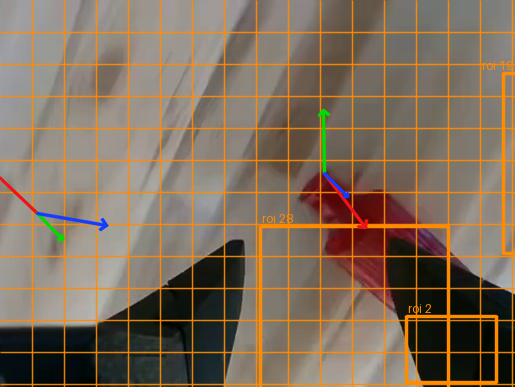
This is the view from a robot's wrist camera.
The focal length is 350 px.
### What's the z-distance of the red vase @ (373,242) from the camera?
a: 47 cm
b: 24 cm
b

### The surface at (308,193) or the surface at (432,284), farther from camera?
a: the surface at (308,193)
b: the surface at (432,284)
a

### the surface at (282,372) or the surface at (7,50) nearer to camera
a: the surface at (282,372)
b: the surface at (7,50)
b

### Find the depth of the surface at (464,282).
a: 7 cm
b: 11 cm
a

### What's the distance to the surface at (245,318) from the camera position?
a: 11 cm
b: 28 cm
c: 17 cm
b

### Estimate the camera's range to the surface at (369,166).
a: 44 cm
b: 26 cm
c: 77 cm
b

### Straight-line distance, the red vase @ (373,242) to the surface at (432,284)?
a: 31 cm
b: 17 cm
b

